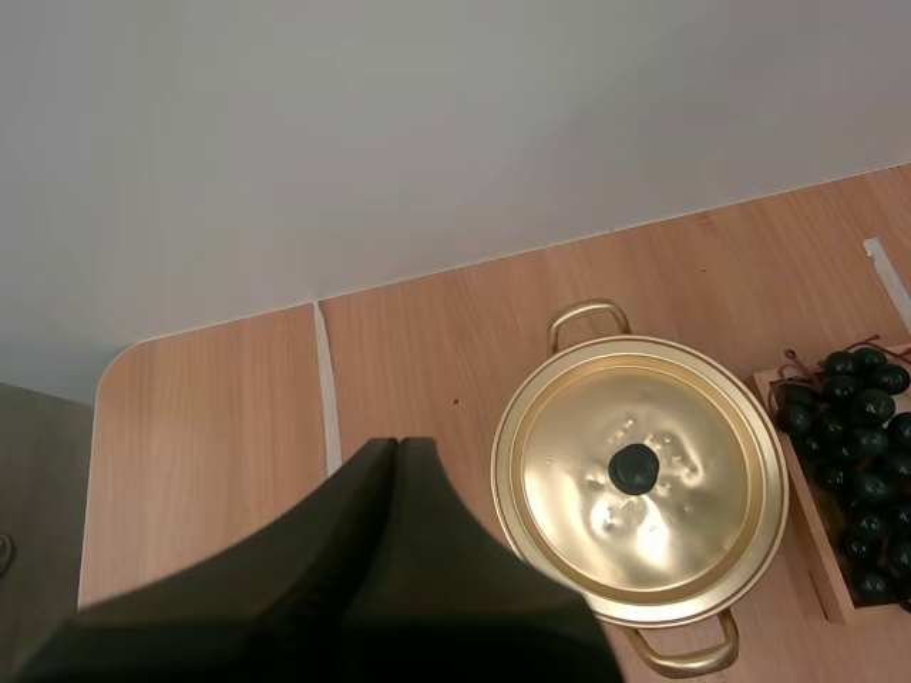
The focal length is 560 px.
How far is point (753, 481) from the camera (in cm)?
32.2
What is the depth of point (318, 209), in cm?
38.0
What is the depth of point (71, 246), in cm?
36.8
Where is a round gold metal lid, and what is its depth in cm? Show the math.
Location: (662, 548)
Edges: (522, 387), (763, 568)
Size in the image = sqrt((763 - 522)^2 + (568 - 387)^2) = 301 px
Actual size: about 17.0 cm
Distance = focal length * actual size / size in the image = 560 * 17.0 / 301 = 31.6 cm
